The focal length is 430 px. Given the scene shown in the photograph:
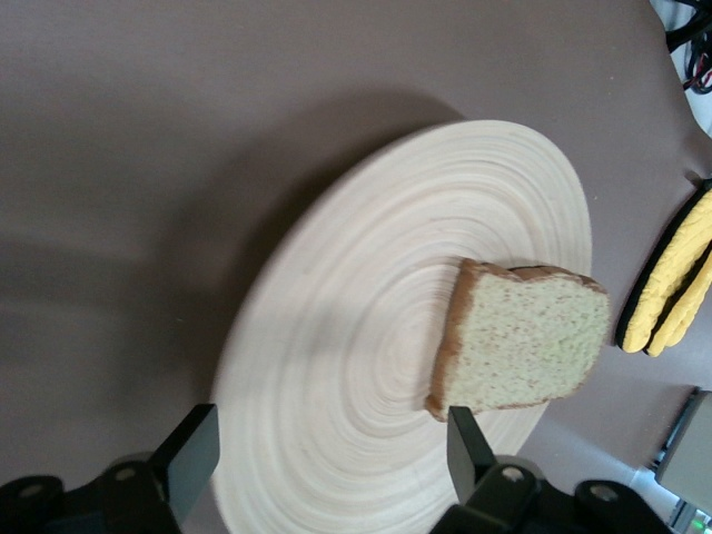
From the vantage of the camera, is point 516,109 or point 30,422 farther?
point 516,109

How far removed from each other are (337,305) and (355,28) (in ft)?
0.452

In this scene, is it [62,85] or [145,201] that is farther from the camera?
[145,201]

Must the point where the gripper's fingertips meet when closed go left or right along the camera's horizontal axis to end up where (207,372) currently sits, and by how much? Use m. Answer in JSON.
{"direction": "left", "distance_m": 0.068}

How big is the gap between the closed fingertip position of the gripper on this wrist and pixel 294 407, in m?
0.074

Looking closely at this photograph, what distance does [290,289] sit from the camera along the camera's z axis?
0.194 m

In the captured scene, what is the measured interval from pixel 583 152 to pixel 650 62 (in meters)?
0.110

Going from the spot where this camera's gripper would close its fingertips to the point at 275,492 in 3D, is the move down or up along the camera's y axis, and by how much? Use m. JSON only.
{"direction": "down", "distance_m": 0.059}

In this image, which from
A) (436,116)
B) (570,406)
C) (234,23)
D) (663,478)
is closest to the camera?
(234,23)

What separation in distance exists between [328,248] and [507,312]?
0.515 feet

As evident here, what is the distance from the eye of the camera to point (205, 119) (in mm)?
180

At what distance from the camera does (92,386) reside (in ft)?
0.614

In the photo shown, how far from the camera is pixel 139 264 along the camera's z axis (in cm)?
18.3

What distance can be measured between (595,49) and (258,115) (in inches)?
11.11

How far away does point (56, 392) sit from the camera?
17.9cm

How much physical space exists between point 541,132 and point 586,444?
0.511m

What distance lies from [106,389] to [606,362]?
1.908ft

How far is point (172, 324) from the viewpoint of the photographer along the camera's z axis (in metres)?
0.200

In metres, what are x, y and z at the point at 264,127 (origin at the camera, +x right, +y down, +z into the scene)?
(-0.043, -0.066, 0.196)

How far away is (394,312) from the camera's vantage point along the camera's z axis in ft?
0.886

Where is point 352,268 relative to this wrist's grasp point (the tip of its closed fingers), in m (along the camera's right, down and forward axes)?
(0.006, -0.064, 0.061)

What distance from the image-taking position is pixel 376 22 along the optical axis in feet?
0.696

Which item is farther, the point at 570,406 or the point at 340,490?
the point at 570,406

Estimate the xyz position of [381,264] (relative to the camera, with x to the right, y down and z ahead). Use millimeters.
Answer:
(12, -4, 243)

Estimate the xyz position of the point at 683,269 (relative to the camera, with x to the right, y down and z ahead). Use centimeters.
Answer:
(44.5, -0.3, 58.7)

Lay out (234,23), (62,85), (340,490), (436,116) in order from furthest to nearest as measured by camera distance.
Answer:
(340,490) > (436,116) > (234,23) > (62,85)

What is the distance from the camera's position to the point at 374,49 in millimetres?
216
